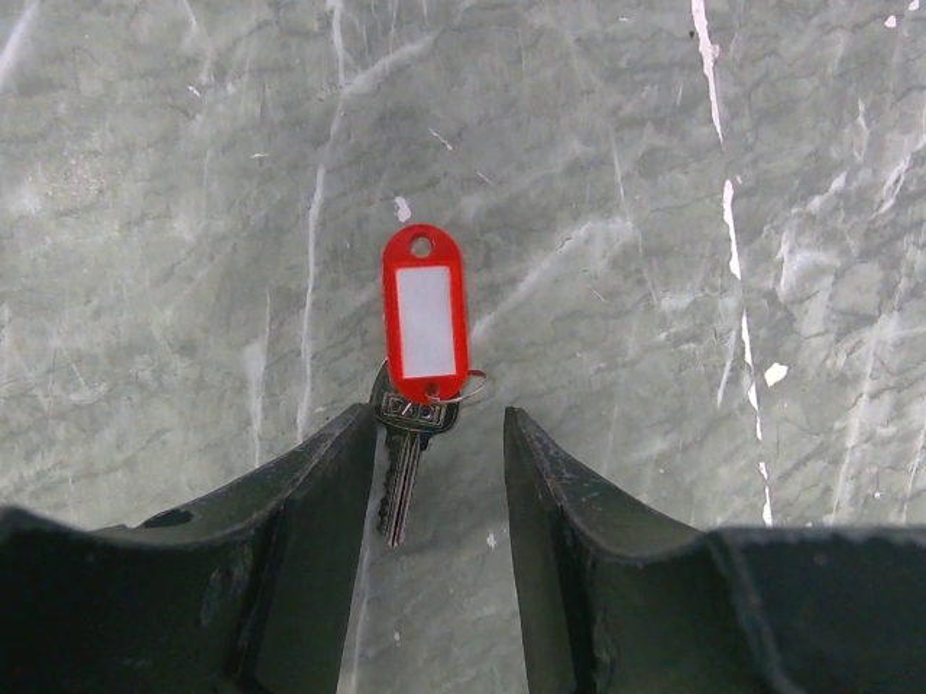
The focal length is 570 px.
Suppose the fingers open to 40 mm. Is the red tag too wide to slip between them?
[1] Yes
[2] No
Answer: [2]
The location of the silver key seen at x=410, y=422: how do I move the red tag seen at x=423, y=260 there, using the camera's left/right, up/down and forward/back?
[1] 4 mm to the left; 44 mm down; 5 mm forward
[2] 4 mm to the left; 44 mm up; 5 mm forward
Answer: [1]
